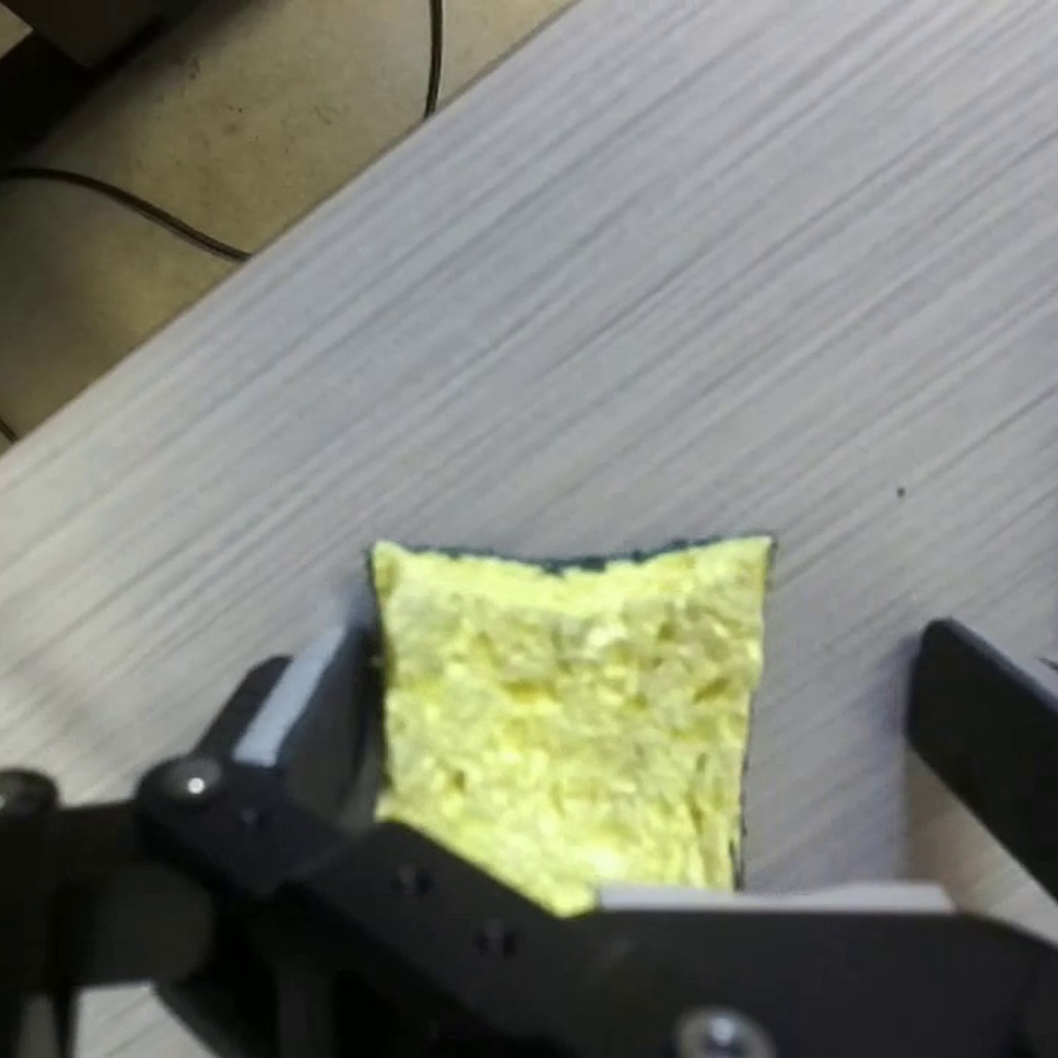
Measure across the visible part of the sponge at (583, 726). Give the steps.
True size ≈ 5.0 cm
Edge pixels: (384, 729), (750, 724)
Size in pixels = sqrt((750 - 384)^2 + (729 - 724)^2) = 366 px
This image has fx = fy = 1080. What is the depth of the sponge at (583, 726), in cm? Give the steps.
Depth = focal length * true size / size in pixels = 1080 * 5.0 / 366 = 14.8 cm
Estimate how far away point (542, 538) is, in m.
0.15
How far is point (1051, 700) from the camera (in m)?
0.12
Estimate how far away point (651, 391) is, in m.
0.15
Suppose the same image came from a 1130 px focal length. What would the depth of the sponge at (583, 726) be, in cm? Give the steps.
Depth = focal length * true size / size in pixels = 1130 * 5.0 / 366 = 15.4 cm
